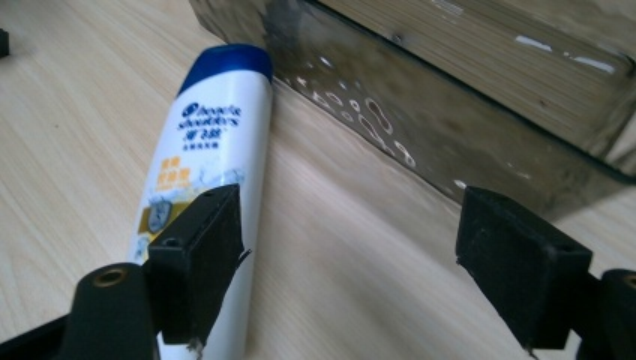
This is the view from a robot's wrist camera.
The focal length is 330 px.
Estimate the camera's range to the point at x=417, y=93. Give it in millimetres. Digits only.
129
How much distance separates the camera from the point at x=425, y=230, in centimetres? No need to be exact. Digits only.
17
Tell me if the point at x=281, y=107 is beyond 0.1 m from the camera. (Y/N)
Y.
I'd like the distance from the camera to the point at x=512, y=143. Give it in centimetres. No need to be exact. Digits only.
11
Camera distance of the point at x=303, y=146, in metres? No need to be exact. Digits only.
0.20
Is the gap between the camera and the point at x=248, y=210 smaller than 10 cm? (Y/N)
N.
